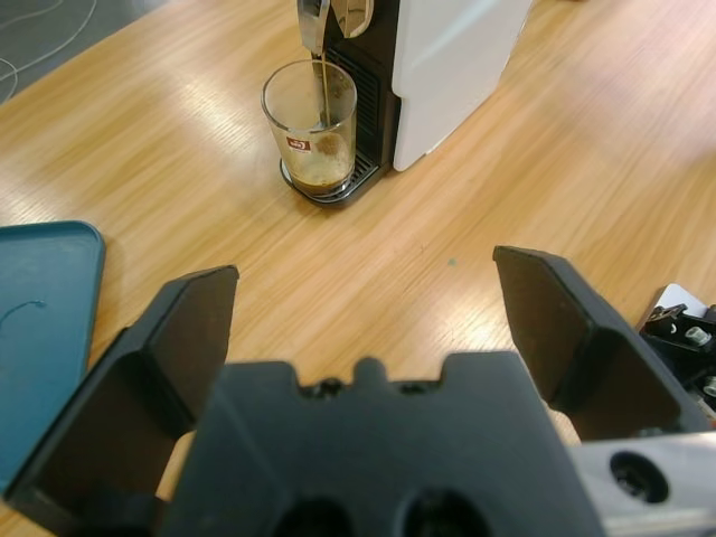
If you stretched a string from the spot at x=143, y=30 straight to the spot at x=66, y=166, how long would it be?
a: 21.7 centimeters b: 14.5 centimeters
a
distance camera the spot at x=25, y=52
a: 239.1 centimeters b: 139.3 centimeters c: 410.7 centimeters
b
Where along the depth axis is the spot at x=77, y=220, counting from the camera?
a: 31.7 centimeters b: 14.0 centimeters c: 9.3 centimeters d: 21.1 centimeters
a
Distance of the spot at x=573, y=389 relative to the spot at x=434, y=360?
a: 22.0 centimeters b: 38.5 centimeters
a
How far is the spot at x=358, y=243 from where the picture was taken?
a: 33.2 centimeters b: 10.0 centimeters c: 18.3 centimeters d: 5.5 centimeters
a
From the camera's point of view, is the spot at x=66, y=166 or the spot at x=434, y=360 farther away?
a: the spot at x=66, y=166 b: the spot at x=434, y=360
a
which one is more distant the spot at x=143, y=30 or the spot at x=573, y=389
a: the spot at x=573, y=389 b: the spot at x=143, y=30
b
